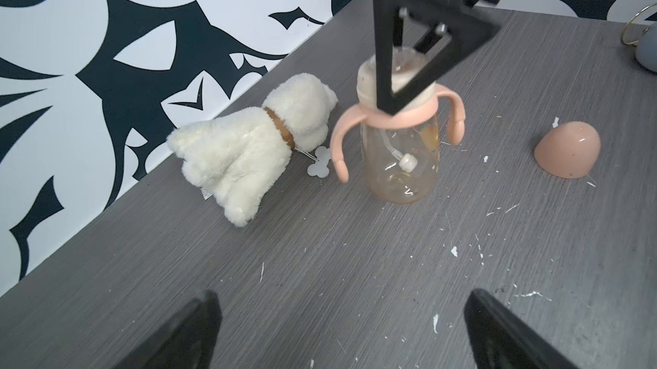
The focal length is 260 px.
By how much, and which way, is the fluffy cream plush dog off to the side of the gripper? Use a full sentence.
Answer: The side-to-side move that centers the gripper on the fluffy cream plush dog is 13.4 cm to the left.
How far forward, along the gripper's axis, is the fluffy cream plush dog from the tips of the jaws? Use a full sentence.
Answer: The fingertips would come level with the fluffy cream plush dog after a forward move of 24.2 cm.
